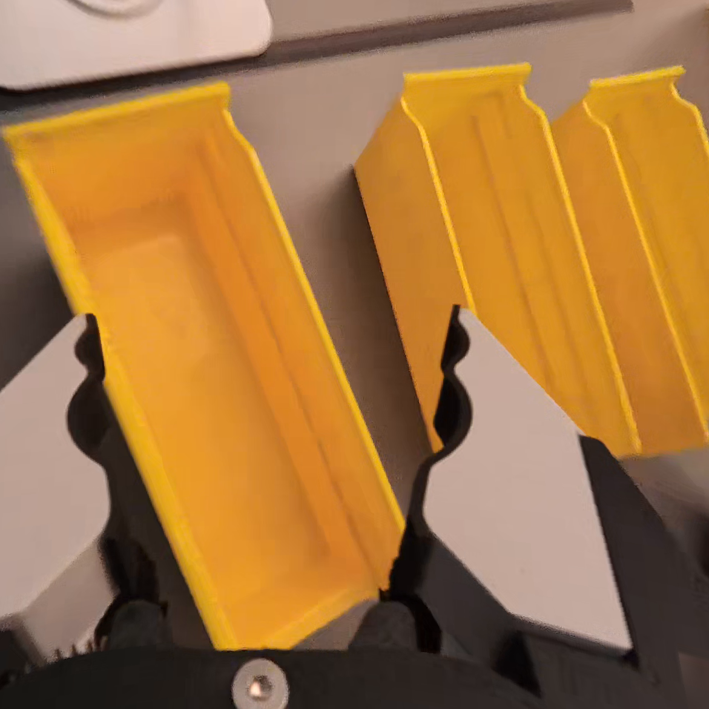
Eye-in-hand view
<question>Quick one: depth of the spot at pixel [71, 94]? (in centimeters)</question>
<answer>31.2 cm from the camera.</answer>
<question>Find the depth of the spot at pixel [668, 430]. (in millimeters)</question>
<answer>It's roughly 423 mm from the lens.</answer>
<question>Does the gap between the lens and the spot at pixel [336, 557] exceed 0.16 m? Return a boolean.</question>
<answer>True</answer>
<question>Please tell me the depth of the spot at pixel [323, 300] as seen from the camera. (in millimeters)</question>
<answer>The camera is 385 mm from the spot at pixel [323, 300].</answer>
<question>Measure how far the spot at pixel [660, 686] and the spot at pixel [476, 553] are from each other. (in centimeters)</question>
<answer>Approximately 2.2 cm.</answer>
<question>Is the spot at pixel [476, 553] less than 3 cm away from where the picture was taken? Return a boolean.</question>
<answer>False</answer>
